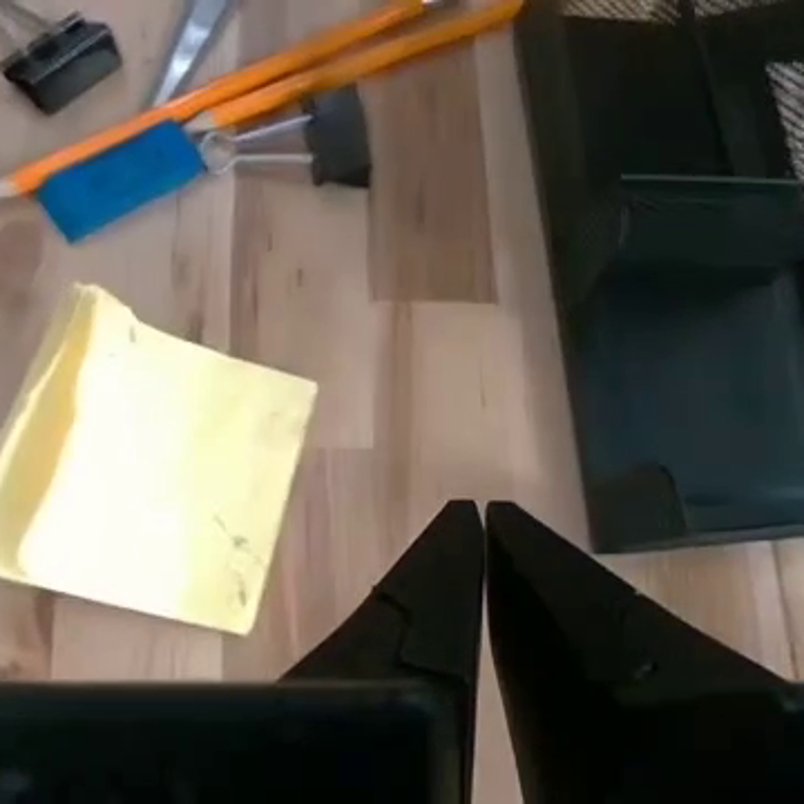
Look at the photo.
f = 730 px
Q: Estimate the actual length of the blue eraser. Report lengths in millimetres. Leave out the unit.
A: 50
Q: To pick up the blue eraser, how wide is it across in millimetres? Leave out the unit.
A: 20
